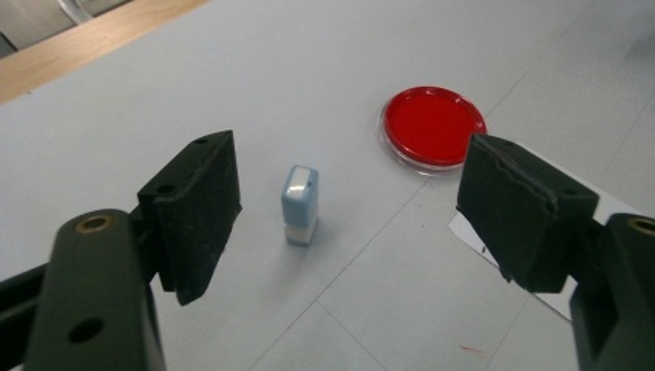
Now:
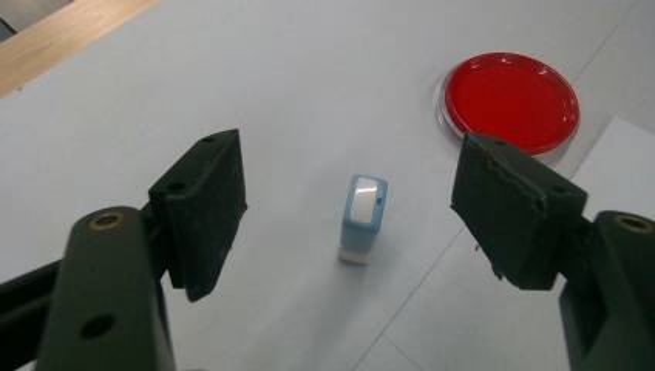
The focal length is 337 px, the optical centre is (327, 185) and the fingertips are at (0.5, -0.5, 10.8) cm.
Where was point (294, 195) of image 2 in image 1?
[256, 190]
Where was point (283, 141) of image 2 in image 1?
[251, 148]
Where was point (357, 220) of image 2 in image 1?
[292, 197]
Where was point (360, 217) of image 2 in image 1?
[295, 194]
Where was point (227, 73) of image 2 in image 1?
[210, 91]
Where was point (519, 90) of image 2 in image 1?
[442, 116]
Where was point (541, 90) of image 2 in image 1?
[458, 117]
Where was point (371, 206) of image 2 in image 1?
[304, 187]
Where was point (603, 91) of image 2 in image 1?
[510, 121]
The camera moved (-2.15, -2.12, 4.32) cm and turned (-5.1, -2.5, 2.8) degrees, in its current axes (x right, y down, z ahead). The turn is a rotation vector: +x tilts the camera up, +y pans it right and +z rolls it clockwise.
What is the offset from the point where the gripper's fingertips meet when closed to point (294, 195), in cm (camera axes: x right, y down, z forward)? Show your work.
Same point in image 1: (256, 190)
Lens distortion: small
Without the rotation = (256, 190) rotated by (5.1, 2.5, -2.8) degrees = (271, 163)
Parallax in y = 163 - 195 = -32 px
Pixels from centre = 163 - 185 = -22 px
Depth = (focal length * move down - pixels from centre * move ahead) / parallax = (337 * (-2.12) - (-22) * 4.32) / (-32) = (-714.44 - (-95.04)) / (-32) = -619.4 / (-32) = 19.4 cm
Right of the camera = (x - centre x) * depth / focal length = (294 - 327) * 19.4 / 337 = -1.9 cm
Down from the camera = (y - centre y) * depth / focal length = (195 - 185) * 19.4 / 337 = 0.6 cm
Offset = (right, down, depth) - fingertips = (-1.9, 0.6, 19.4) - (0.5, -0.5, 10.8) = (-2.4, 1.1, 8.6) cm
Between the fingers? no
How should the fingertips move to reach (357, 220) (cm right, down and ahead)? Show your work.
Same point in image 1: (292, 197)
Lens distortion: small
Without the rotation = (292, 197) rotated by (5.1, 2.5, -2.8) degrees = (307, 168)
Parallax in y = 168 - 220 = -52 px
Pixels from centre = 168 - 185 = -17 px
Depth = (focal length * move down - pixels from centre * move ahead) / parallax = (337 * (-2.12) - (-17) * 4.32) / (-52) = (-714.44 - (-73.44)) / (-52) = -641 / (-52) = 12.3 cm
Right of the camera = (x - centre x) * depth / focal length = (357 - 327) * 12.3 / 337 = 1.1 cm
Down from the camera = (y - centre y) * depth / focal length = (220 - 185) * 12.3 / 337 = 1.3 cm
Offset = (right, down, depth) - fingertips = (1.1, 1.3, 12.3) - (0.5, -0.5, 10.8) = (0.6, 1.8, 1.5) cm
Between the fingers? no
